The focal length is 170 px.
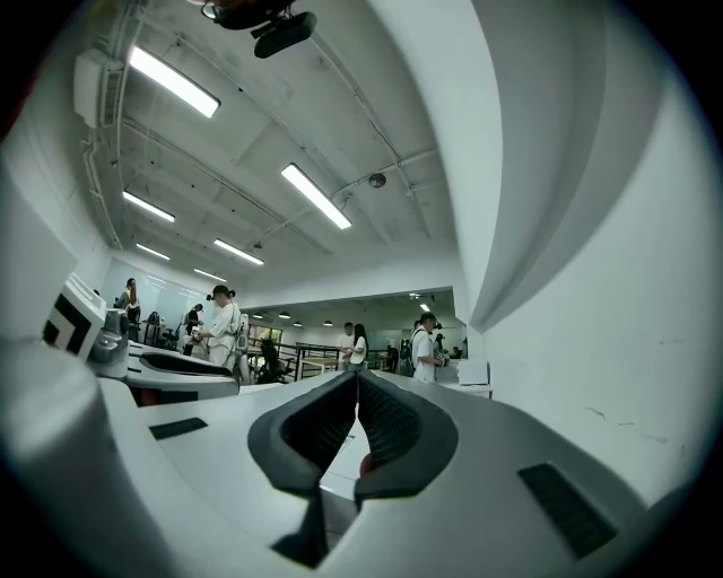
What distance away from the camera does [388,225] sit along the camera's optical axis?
115.68 inches

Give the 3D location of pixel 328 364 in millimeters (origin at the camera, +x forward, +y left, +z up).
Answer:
(3335, 647, -1627)

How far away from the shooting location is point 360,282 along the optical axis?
11.375 ft

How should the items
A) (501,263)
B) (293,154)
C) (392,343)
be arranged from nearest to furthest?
1. (501,263)
2. (293,154)
3. (392,343)

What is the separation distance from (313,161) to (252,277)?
19.539 feet

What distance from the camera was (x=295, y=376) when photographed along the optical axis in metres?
3.535

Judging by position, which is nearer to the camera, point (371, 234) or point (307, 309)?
point (371, 234)

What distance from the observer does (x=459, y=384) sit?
5.028 feet

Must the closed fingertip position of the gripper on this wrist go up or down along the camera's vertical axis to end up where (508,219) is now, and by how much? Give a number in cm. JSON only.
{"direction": "up", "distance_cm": 23.9}

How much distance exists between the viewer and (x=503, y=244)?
473 mm

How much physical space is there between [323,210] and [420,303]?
12.513 feet

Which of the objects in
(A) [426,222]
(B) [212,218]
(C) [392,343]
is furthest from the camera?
(C) [392,343]

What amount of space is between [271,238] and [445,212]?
154.19 inches

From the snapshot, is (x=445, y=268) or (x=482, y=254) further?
(x=445, y=268)

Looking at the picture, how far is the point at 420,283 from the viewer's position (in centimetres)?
280.0

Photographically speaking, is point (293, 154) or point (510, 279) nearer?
point (510, 279)

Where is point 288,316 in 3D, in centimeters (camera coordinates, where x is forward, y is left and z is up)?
(571.2, 248.9, -108.5)

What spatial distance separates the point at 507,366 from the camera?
2.756ft

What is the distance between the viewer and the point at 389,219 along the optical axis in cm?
281.5

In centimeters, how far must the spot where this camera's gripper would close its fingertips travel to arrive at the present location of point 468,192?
94.3

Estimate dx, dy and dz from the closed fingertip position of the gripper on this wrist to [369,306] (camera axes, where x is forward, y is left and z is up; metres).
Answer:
(5.131, -0.335, -0.586)

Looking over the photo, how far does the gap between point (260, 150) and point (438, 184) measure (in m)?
2.404

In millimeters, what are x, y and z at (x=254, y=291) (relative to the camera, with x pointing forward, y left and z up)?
(5924, 3988, -227)

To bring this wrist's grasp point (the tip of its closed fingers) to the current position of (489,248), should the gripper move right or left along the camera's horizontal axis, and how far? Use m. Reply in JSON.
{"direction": "right", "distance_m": 0.481}

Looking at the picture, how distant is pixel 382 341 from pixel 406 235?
3.379 meters

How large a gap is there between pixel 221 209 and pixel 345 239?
9.533 ft

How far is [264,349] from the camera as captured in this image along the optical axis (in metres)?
3.157
